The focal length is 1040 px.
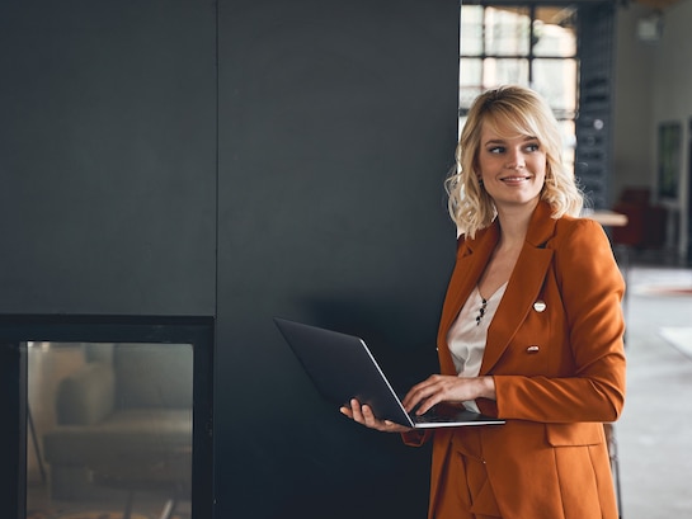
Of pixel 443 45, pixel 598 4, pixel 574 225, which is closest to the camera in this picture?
pixel 574 225

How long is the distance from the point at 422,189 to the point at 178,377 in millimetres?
770

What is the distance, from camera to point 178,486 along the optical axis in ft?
8.76

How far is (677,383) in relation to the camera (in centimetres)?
736

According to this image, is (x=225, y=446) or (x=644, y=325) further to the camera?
(x=644, y=325)

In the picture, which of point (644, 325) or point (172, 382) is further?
point (644, 325)

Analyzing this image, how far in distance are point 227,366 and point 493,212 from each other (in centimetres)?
78

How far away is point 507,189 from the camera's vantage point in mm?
2088

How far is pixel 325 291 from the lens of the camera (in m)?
2.56

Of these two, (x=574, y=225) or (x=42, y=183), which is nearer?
(x=574, y=225)

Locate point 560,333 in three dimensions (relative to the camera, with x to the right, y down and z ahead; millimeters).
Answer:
(415, 142, 2006)

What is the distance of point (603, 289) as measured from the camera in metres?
1.94

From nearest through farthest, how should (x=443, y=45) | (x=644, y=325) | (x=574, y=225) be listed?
(x=574, y=225)
(x=443, y=45)
(x=644, y=325)

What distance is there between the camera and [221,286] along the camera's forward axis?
8.39ft

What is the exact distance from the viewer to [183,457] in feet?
8.72

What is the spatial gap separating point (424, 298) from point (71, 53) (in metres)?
1.05

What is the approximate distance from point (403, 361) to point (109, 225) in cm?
79

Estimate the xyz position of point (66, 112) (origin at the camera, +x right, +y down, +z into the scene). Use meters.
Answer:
(-0.68, -0.36, 2.56)

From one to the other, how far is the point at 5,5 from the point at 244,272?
2.85 ft

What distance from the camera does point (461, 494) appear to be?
213cm

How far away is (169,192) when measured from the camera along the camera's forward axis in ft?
8.36

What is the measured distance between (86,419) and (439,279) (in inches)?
38.0

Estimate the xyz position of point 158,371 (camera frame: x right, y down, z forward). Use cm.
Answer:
(-47, 28, 262)
